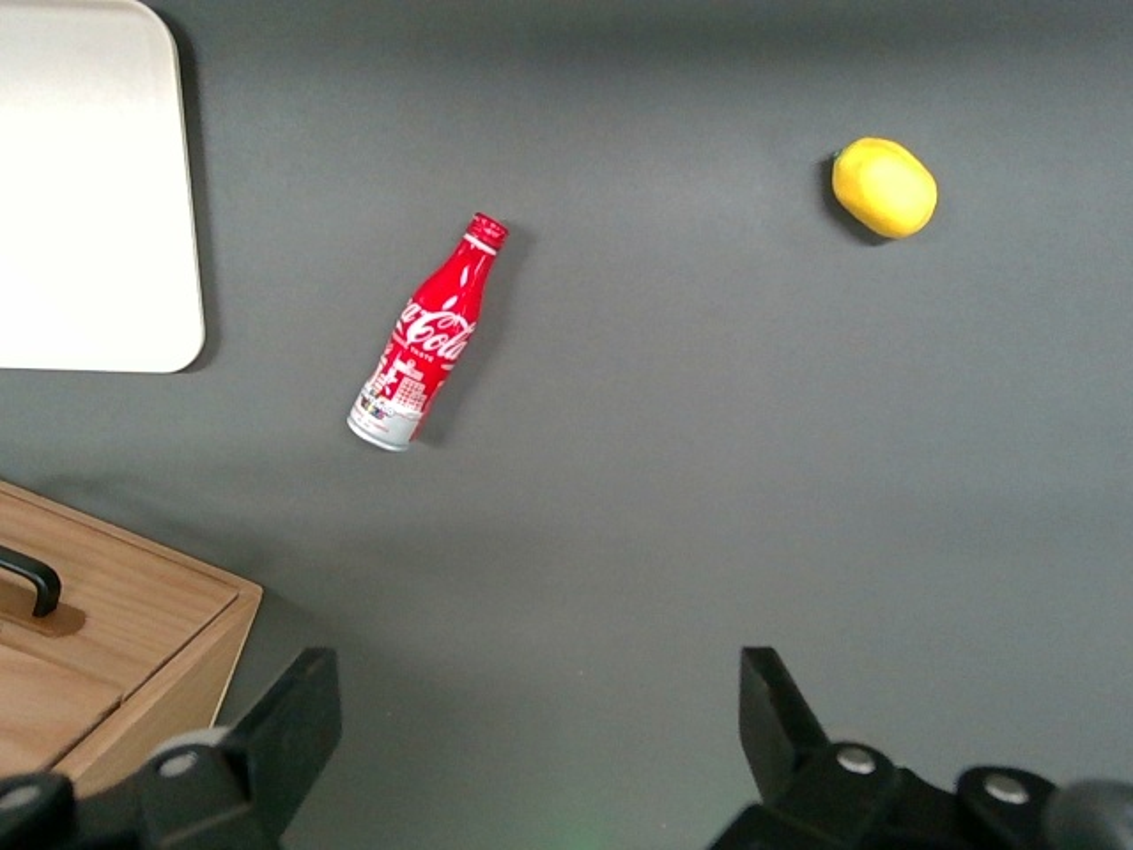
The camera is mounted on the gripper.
Grasp planning: width of the bottle? Say it as you would aloud.

two inches

What is the longest dimension of the bottle? Say it as you would aloud.

seven inches

How far off is the bottle from whoever took this picture? Say it as you would aloud.

nineteen inches

